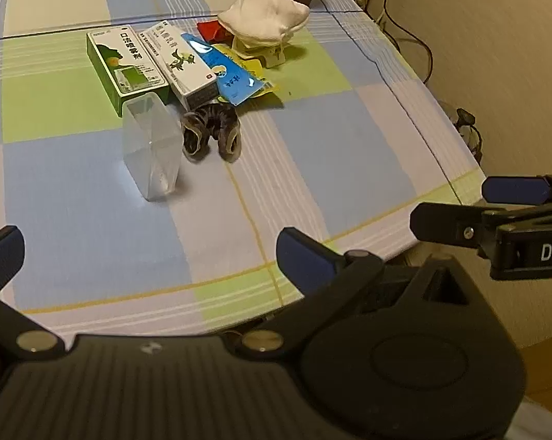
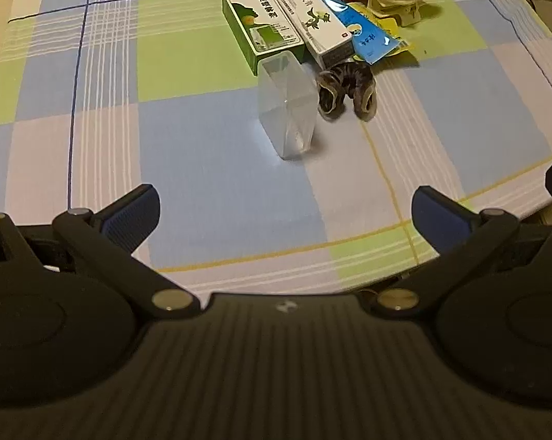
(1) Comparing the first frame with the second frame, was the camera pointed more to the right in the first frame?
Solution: Yes.
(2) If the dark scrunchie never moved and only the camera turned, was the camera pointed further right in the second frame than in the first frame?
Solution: No.
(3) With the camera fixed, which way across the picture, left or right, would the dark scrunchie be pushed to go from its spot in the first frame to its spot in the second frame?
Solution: Right.
